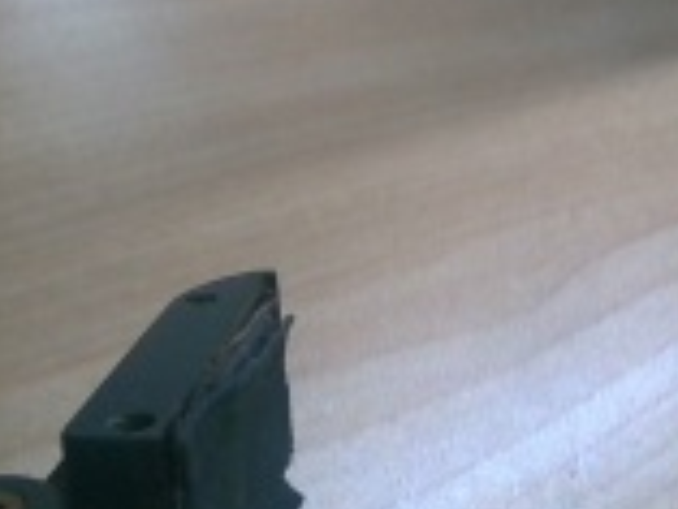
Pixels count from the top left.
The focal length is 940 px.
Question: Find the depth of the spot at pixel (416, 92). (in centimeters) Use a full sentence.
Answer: In this image, the depth of the spot at pixel (416, 92) is roughly 19.6cm.

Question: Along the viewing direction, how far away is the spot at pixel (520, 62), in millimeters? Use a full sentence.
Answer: Measured from the camera, the spot at pixel (520, 62) is 206mm away.

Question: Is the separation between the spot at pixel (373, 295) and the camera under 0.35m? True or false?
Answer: true

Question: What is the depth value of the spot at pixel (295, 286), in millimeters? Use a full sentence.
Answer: The camera sees the spot at pixel (295, 286) at a depth of 165mm.

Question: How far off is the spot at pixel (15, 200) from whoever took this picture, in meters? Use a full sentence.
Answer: From the viewpoint of this photo, the spot at pixel (15, 200) is 0.169m away.

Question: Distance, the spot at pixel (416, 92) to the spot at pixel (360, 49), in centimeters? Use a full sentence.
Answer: From the spot at pixel (416, 92) to the spot at pixel (360, 49) it is 1.5cm.

